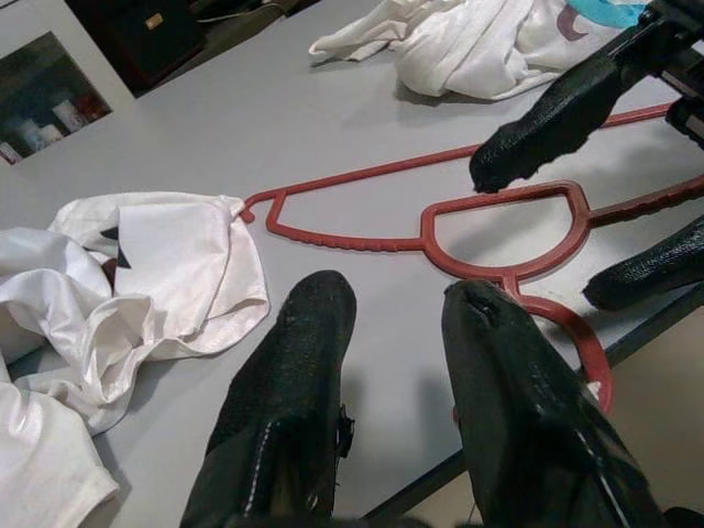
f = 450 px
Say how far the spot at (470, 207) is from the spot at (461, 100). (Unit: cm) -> 12.6
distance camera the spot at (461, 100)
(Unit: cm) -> 32.9
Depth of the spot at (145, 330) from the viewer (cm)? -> 25.1
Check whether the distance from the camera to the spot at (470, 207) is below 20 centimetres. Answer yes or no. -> no
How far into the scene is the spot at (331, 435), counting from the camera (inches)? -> 2.7
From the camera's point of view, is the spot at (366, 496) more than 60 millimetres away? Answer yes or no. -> yes
